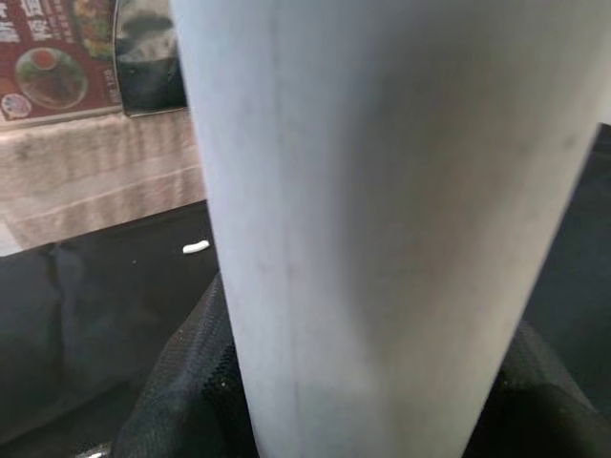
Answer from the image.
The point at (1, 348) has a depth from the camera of 249 mm.
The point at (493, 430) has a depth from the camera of 63 mm.
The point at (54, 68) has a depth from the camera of 550 mm.
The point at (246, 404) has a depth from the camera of 63 mm.
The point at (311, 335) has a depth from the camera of 58 mm.
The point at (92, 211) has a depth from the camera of 649 mm.
